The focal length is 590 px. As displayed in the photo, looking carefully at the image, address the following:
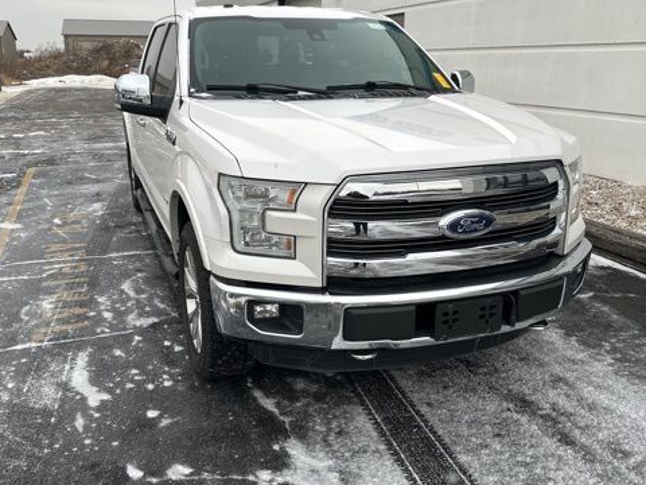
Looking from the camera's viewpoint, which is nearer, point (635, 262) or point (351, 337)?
point (351, 337)

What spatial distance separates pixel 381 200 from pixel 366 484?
1.20 m

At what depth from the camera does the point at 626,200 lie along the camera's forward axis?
659cm

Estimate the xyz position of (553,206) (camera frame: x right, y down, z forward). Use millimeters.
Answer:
(1093, -170, 2848)

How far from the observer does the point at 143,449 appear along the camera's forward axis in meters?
2.72

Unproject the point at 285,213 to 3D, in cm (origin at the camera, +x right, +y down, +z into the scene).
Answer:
(-16, -12, 247)

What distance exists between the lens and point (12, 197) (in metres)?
7.51

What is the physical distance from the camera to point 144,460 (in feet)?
8.69

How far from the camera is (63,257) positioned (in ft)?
17.2

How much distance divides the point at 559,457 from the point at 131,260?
3804 mm

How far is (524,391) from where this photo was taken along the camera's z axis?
10.7ft

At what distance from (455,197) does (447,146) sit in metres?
0.24

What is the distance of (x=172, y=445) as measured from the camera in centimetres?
275

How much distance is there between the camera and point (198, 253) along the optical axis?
292cm

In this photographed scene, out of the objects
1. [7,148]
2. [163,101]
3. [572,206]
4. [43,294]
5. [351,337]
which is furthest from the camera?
[7,148]

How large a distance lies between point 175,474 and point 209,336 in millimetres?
649

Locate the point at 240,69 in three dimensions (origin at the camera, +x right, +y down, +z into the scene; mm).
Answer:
(-524, -1094, 3717)

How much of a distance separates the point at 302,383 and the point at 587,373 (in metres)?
1.63

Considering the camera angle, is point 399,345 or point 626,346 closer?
point 399,345

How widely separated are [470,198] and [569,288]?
83cm

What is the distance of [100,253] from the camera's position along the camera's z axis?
5370 mm

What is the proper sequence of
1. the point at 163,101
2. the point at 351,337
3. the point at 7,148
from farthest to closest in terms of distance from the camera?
the point at 7,148 > the point at 163,101 > the point at 351,337
